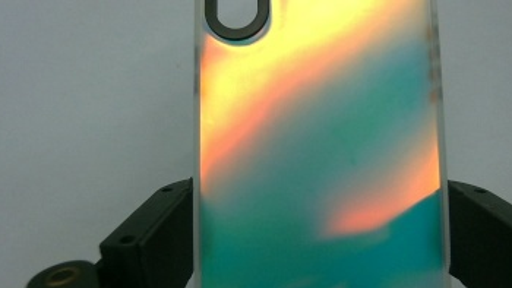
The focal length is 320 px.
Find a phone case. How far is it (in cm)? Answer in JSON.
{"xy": [319, 190], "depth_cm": 8.0}
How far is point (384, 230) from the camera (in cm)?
8.0
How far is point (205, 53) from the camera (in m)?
0.083
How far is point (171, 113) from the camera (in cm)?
16.7
